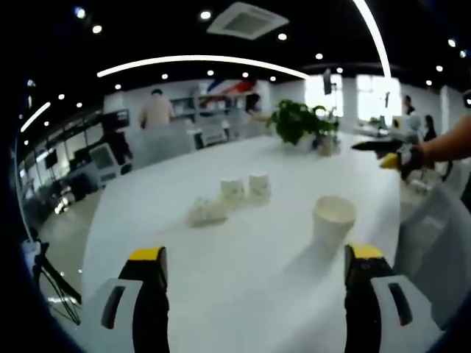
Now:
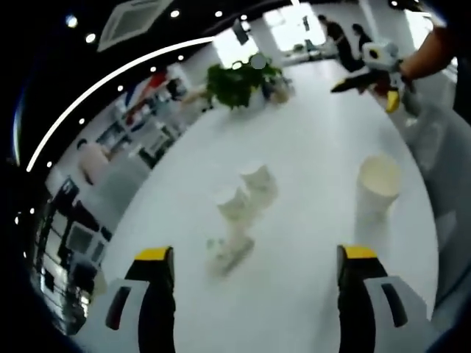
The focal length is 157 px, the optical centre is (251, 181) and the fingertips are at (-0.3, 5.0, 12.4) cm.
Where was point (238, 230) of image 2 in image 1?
[223, 204]
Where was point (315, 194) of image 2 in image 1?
[292, 217]
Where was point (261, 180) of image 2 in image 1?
[259, 185]
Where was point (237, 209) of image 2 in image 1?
[231, 191]
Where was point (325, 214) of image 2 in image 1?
[289, 232]
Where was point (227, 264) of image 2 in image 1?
[200, 220]
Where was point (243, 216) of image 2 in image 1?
[231, 199]
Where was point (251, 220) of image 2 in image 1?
[236, 208]
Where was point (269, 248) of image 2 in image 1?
[236, 229]
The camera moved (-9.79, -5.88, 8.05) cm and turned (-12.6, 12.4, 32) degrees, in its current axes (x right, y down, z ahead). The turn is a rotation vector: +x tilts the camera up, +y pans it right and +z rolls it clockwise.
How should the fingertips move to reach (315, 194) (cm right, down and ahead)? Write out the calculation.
Same point in image 1: (292, 217)
Lens distortion: small
Corrected for the turn = (292, 217) rotated by (12.6, -12.4, -32) degrees = (261, 166)
Parallax in x = 261 − 315 = -54 px
Pixels from centre = 261 − 251 = 10 px
Depth = (focal length × move right − pixels from centre × move ahead) ÷ parallax = (157 × (-9.79) − 10 × 8.05) ÷ (-54) = (-1537.03 − 80.5) ÷ (-54) = -1617.53 ÷ (-54) = 30.0 cm
Right of the camera ≈ 13.0 cm
Down from the camera ≈ 2.7 cm
Offset = (right, down, depth) − fingertips = (13.0, 2.7, 30.0) − (-0.3, 5.0, 12.4) = (13.3, -2.3, 17.6) cm
Between the fingers? no
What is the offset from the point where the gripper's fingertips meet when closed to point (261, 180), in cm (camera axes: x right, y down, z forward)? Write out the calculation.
Same point in image 1: (259, 185)
Lens distortion: small
Corrected for the turn = (259, 185) rotated by (12.6, -12.4, -32) degrees = (217, 156)
Parallax in x = 217 − 261 = -44 px
Pixels from centre = 217 − 251 = -34 px
Depth = (focal length × move right − pixels from centre × move ahead) ÷ parallax = (157 × (-9.79) − (-34) × 8.05) ÷ (-44) = (-1537.03 − (-273.7)) ÷ (-44) = -1263.33 ÷ (-44) = 28.7 cm
Right of the camera = (x − centre x) × depth ÷ focal length = (261 − 251) × 28.7 ÷ 157 = 1.8 cm
Down from the camera = (y − centre y) × depth ÷ focal length = (180 − 181) × 28.7 ÷ 157 = -0.2 cm
Offset = (right, down, depth) − fingertips = (1.8, -0.2, 28.7) − (-0.3, 5.0, 12.4) = (2.1, -5.2, 16.3) cm
Between the fingers? no
